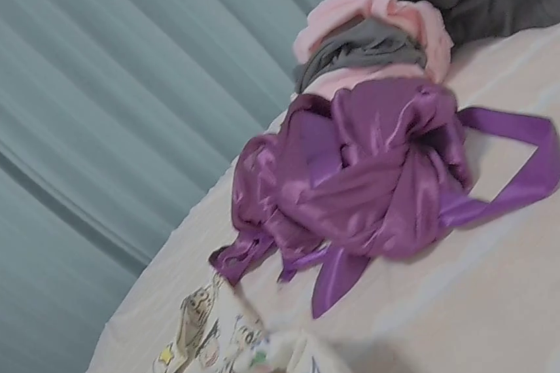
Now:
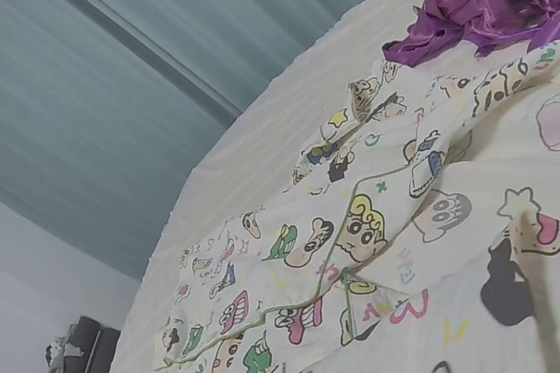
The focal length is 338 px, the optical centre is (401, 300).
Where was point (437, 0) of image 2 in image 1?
[239, 213]
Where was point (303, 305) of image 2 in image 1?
out of view
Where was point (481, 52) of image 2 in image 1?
[283, 278]
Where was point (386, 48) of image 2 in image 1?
[215, 257]
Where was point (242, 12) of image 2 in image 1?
[141, 161]
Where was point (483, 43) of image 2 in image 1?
[284, 266]
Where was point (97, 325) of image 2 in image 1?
out of view
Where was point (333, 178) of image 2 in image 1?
out of view
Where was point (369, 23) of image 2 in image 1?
hidden
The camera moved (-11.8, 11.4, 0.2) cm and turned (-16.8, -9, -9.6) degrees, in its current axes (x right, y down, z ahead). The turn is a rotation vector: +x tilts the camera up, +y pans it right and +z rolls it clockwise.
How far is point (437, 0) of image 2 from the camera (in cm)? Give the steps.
Match in image 1: (239, 213)
Lens distortion: too large to triangulate
Depth by eye ≈ 26.4 cm
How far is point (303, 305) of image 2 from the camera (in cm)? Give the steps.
Match in image 1: out of view, so can't triangulate
Depth by eye ≈ 23.8 cm
